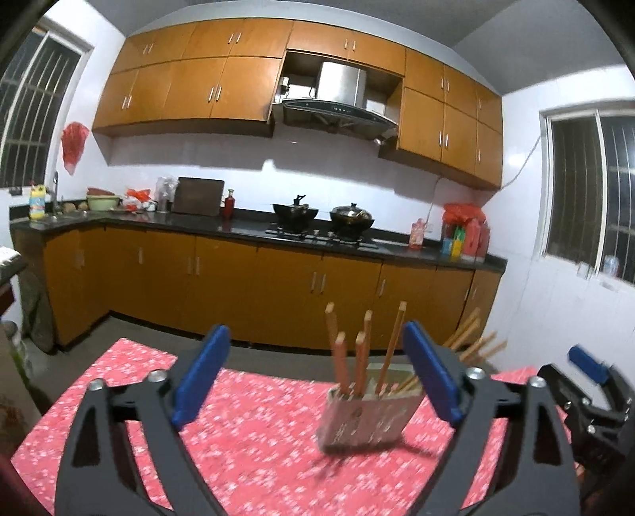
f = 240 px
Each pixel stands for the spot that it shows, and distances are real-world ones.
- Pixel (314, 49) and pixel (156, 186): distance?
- 1617 mm
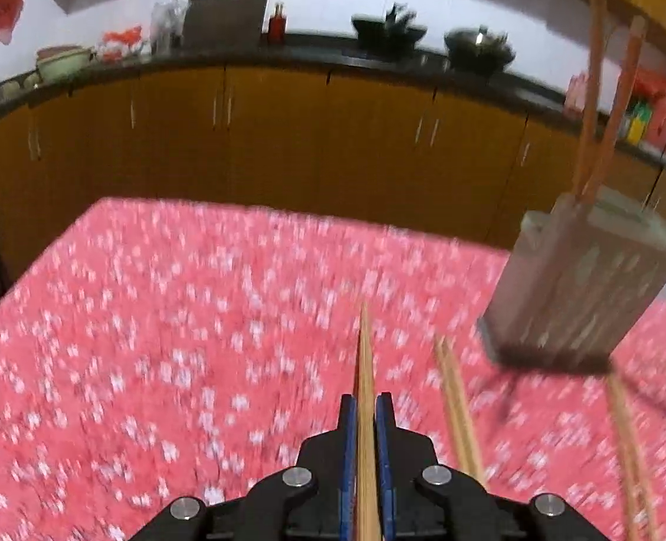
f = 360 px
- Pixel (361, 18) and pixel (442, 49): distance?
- 526 mm
